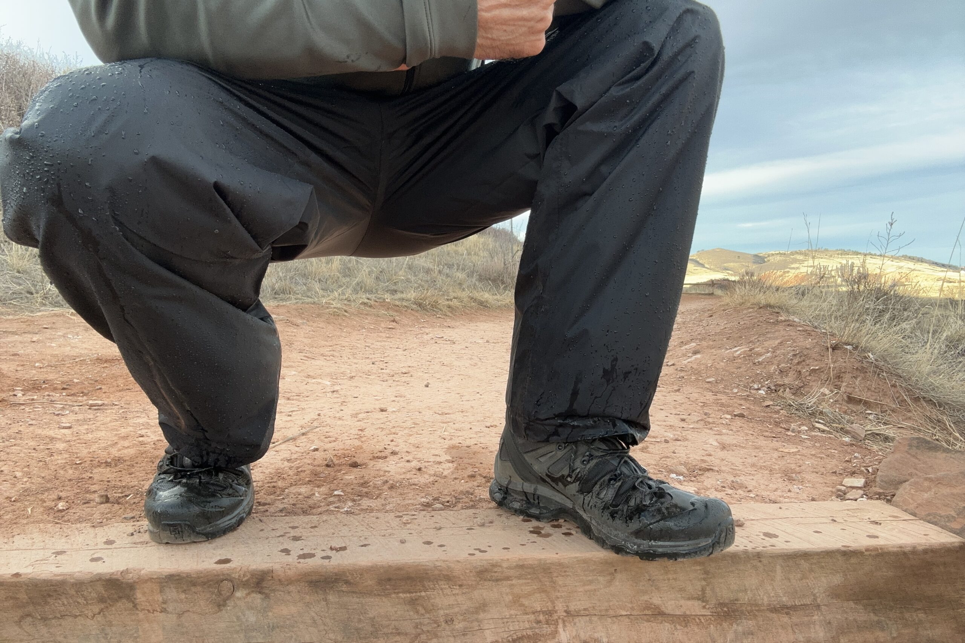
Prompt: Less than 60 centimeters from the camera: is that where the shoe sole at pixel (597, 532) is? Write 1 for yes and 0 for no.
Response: 0

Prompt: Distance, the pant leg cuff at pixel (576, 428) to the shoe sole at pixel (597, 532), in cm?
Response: Somewhere around 12.6 centimeters.

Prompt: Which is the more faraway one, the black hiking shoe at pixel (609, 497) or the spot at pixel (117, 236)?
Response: The farther one is the black hiking shoe at pixel (609, 497).

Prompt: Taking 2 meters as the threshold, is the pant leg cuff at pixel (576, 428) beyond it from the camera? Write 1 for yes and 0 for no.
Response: 0

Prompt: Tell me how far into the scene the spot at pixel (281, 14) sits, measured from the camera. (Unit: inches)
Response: Somewhere near 33.8 inches.

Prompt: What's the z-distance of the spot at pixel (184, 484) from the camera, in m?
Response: It's roughly 1.017 meters from the lens.

